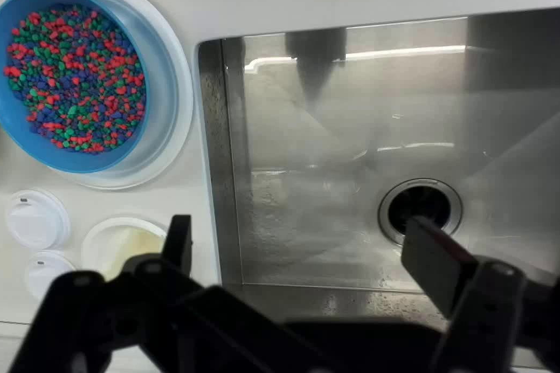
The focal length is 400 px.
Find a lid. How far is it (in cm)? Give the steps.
Location: (37, 221)
Opposite edges: (5, 219), (69, 219)
Apparent span = 69 - 5 = 64 px
Actual span: about 8.7 cm
Distance = focal length * actual span / apparent span = 400 * 8.7 / 64 = 54.4 cm
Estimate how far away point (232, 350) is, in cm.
7.9
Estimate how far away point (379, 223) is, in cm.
62.6
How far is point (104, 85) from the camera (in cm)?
40.7
